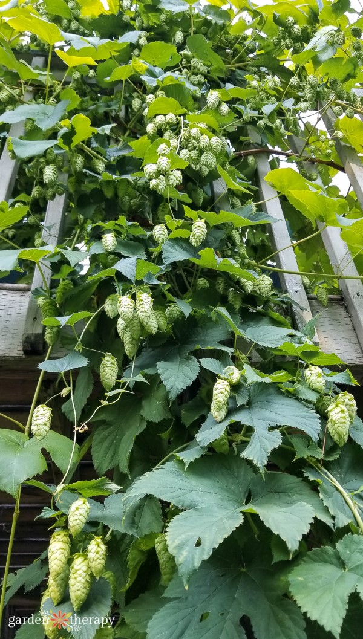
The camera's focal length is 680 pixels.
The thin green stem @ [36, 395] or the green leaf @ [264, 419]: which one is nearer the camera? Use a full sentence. Between the green leaf @ [264, 419] and the thin green stem @ [36, 395], the nearer to the camera turns out to be the green leaf.
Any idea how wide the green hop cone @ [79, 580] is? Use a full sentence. The breadth of the green hop cone @ [79, 580] is about 0.02 m.
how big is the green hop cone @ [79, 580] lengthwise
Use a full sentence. Physically, the green hop cone @ [79, 580] is about 0.05 m in length.
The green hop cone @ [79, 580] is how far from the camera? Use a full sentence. From the viewpoint of this photo, the green hop cone @ [79, 580] is 0.57 m away.
